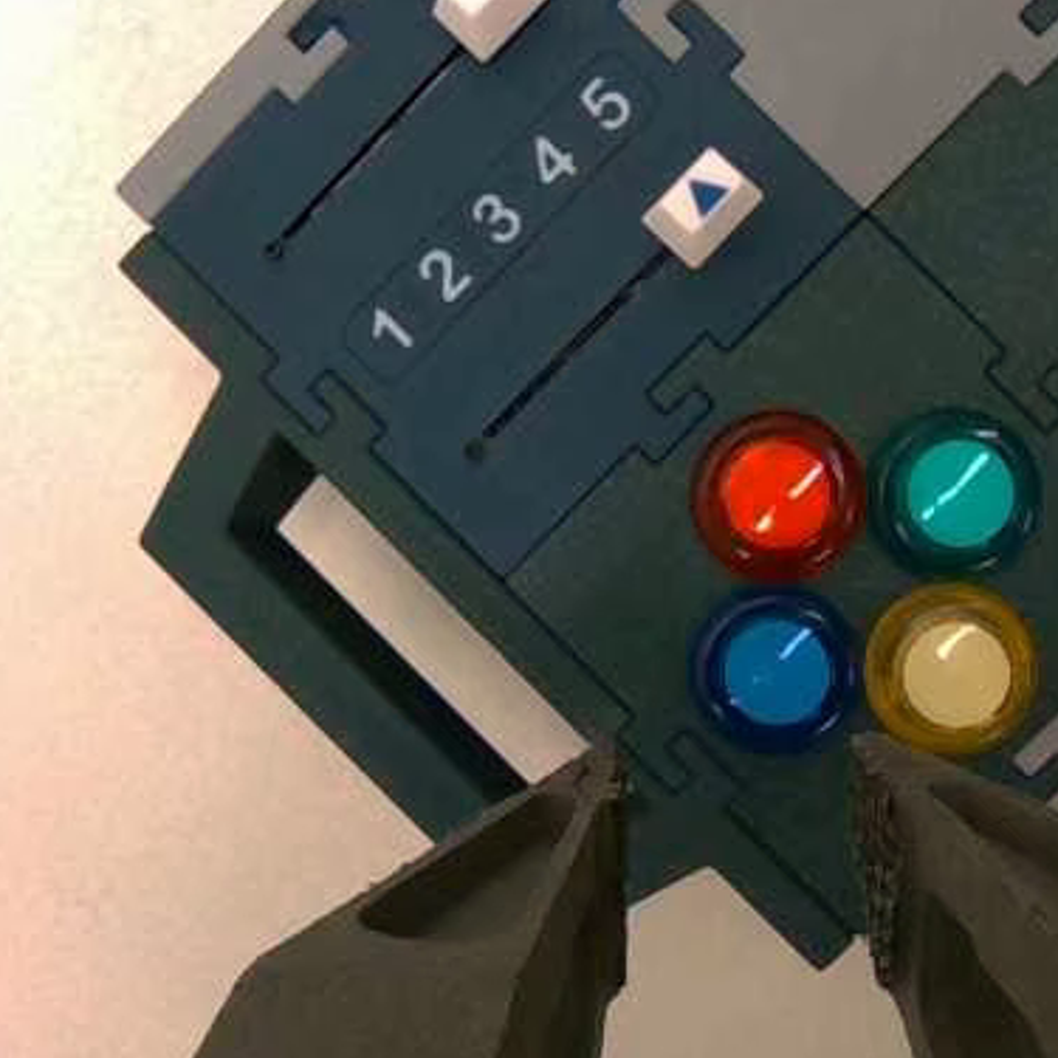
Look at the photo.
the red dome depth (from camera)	23cm
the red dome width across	3cm
